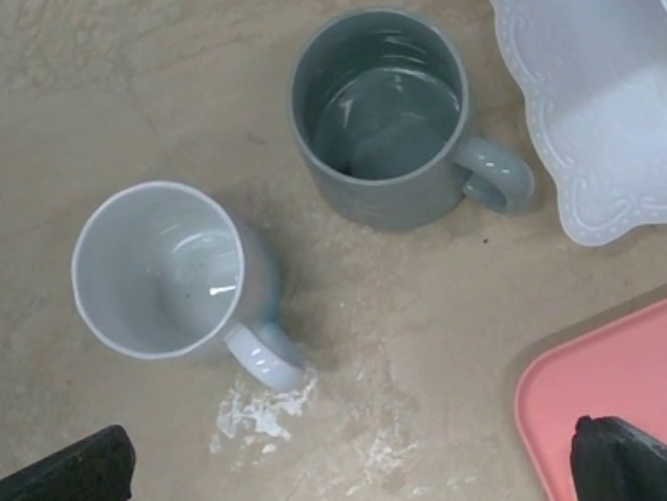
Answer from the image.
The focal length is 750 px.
pixel (155, 302) observed depth (centimeters) = 43.9
range to pixel (207, 141) (centimeters) = 47.0
depth of pixel (596, 68) (centimeters) = 42.8
pixel (49, 104) vs pixel (531, 227) farther = pixel (49, 104)
pixel (94, 170) depth (from camera) (centimeters) = 48.1
